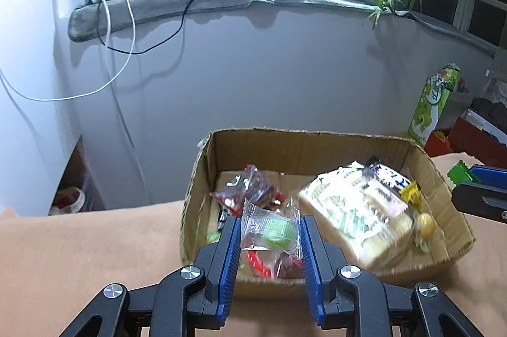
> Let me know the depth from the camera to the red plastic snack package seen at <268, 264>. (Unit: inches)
7.4
